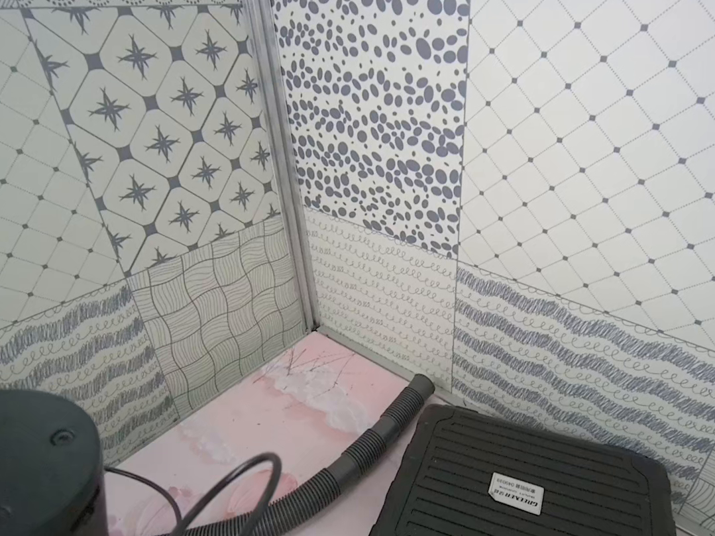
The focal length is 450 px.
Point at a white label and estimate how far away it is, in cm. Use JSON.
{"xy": [517, 493], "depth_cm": 60.3}
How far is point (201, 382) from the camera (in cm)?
88.9
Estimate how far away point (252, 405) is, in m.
0.842
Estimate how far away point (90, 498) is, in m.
0.143
